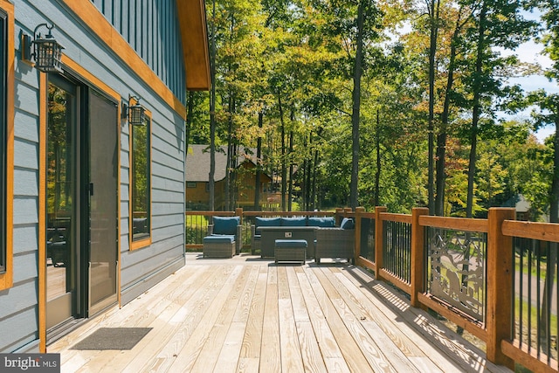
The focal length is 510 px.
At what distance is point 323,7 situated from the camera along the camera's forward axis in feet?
47.6

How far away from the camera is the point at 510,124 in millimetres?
17391

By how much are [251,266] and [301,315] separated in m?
4.52

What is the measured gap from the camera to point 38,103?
12.2ft

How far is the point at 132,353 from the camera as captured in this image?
3.90 m

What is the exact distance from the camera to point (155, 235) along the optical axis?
731cm

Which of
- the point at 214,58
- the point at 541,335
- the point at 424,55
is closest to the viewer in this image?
the point at 541,335

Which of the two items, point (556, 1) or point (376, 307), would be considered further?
point (556, 1)

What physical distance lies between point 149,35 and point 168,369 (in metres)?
5.04

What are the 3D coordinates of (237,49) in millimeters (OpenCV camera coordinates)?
(-1345, -4354, 16328)

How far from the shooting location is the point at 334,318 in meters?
5.09

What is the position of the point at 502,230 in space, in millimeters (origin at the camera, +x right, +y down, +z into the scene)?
(1564, 306, 3604)

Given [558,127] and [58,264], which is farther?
[558,127]

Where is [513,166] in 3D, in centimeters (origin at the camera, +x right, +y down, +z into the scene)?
(2039, -175, 4488)

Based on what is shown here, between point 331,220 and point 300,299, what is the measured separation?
5.37m

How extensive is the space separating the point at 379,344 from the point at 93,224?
9.28 feet

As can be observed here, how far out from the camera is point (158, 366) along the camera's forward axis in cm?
356

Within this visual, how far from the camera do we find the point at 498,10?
16.4m

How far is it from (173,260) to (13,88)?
568 centimetres

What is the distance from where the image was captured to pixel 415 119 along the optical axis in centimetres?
1914

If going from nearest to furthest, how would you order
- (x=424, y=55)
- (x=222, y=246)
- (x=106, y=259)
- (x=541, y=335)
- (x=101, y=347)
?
(x=541, y=335)
(x=101, y=347)
(x=106, y=259)
(x=222, y=246)
(x=424, y=55)

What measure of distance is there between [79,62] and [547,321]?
415 centimetres

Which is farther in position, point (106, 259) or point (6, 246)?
point (106, 259)
